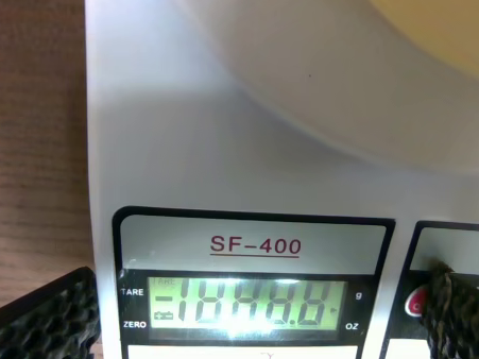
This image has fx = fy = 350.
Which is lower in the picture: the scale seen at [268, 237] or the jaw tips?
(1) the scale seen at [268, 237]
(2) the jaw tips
(2) the jaw tips
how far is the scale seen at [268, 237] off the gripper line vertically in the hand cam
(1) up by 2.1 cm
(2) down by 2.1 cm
(1) up by 2.1 cm
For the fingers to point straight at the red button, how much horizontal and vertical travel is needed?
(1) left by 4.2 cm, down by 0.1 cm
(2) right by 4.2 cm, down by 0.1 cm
(2) right by 4.2 cm, down by 0.1 cm
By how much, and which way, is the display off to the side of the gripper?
left by 0.6 cm
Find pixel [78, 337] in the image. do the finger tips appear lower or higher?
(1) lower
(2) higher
(2) higher
